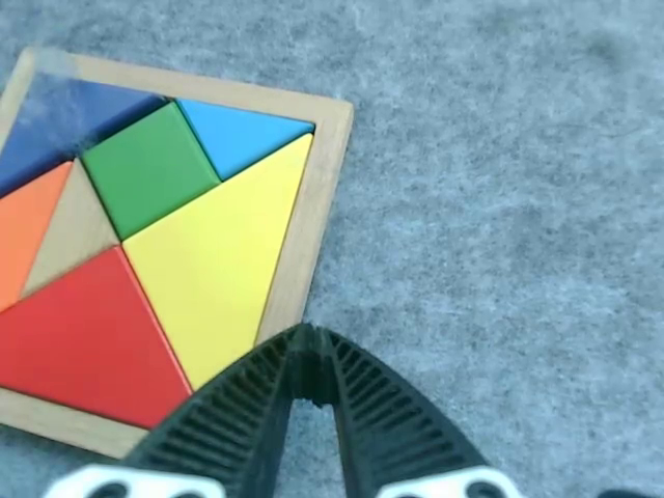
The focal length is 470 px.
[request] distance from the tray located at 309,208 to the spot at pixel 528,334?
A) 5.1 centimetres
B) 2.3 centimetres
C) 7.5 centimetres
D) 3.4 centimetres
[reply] C)
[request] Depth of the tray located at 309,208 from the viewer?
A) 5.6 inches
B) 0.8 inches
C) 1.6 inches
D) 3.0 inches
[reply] A)
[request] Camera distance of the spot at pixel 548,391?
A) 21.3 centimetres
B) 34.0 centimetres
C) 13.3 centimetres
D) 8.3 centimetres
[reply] C)
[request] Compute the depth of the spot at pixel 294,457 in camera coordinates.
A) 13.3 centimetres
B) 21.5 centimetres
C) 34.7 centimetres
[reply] A)
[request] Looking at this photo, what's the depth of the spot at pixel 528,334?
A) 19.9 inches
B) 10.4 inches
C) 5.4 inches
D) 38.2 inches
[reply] C)
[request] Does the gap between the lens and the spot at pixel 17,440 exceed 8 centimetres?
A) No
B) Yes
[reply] B)
